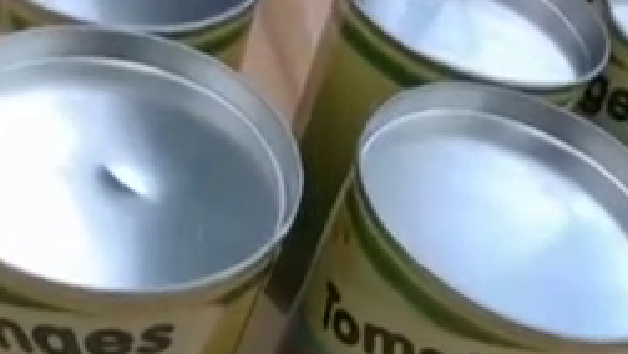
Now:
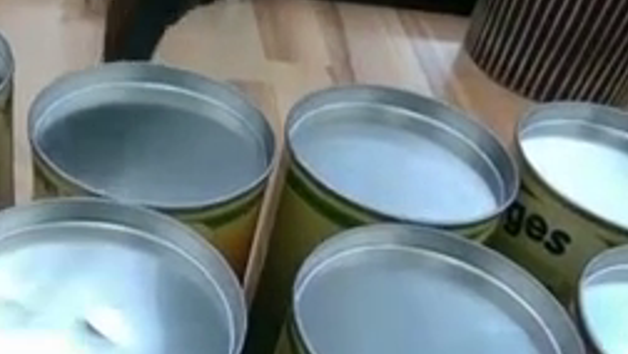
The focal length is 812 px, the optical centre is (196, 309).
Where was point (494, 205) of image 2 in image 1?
[579, 73]
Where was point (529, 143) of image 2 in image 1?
[617, 7]
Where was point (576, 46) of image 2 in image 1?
out of view
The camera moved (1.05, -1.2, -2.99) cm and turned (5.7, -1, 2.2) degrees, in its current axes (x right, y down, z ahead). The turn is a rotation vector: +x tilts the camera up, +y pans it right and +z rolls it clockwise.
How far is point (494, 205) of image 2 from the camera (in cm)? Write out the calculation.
Same point in image 1: (579, 73)
Lens distortion: small
With the camera's turn undone = (579, 73) rotated by (-5.7, 1, -2.2) degrees = (579, 142)
Disparity in x = 579 − 494 = 85 px
Pixels from centre = 579 − 196 = 383 px
Depth = (focal length × move right − pixels from centre × move ahead) ÷ disparity = (812 × 1.05 − 383 × (-2.99)) ÷ 85 = (852.6 − (-1145.17)) ÷ 85 = 1997.77 ÷ 85 = 23.5 cm
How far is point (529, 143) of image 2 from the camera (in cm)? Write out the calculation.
Same point in image 1: (617, 7)
Lens distortion: small
With the camera's turn undone = (617, 7) rotated by (-5.7, 1, -2.2) degrees = (611, 78)
Disparity in x = 611 − 529 = 82 px
Pixels from centre = 611 − 196 = 415 px
Depth = (focal length × move right − pixels from centre × move ahead) ÷ disparity = (812 × 1.05 − 415 × (-2.99)) ÷ 82 = (852.6 − (-1240.85)) ÷ 82 = 2093.45 ÷ 82 = 25.5 cm
